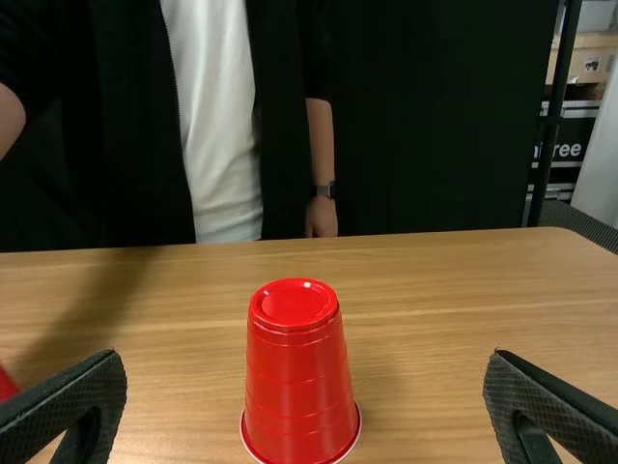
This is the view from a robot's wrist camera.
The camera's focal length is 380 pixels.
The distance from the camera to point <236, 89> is 23.2 in.
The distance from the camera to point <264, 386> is 9.6 in.
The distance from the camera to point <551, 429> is 2.7 in.
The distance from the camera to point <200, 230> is 26.6 in.
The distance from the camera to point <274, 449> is 10.1 in.
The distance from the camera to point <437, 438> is 11.2 in.
